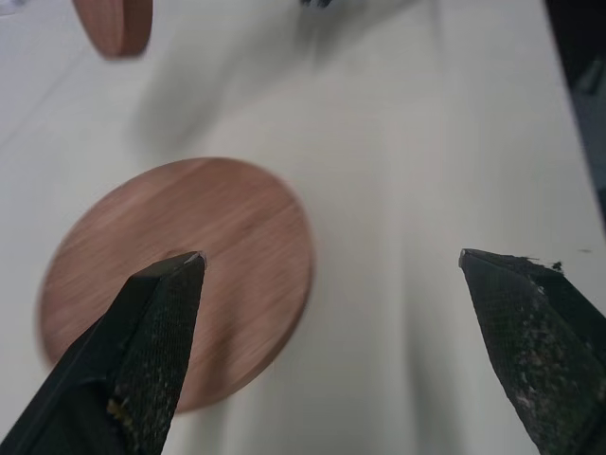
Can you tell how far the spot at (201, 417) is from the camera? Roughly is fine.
Roughly 155 mm

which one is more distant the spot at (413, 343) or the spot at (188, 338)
The spot at (413, 343)

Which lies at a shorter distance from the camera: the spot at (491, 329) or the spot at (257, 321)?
The spot at (491, 329)

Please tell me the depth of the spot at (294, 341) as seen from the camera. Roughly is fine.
Roughly 166 mm

